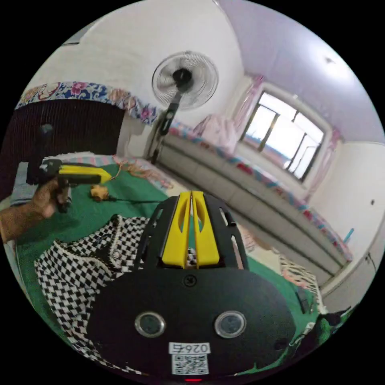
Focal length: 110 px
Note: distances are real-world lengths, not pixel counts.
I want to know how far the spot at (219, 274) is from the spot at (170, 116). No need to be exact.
118 cm.
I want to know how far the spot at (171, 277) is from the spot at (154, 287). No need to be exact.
1 cm.
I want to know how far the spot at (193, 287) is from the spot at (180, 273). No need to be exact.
1 cm.
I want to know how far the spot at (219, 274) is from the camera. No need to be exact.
5 cm.
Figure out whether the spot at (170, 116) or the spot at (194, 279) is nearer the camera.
The spot at (194, 279).
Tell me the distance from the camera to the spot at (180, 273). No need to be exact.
5 cm.
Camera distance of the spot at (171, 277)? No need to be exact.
5 cm.
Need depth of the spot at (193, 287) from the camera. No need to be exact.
4 cm.
